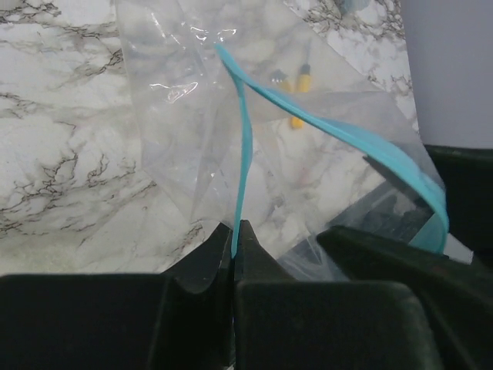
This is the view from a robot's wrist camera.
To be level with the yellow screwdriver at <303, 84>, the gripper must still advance 34.4 cm.
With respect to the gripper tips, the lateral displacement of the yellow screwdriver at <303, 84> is 9.3 cm right.
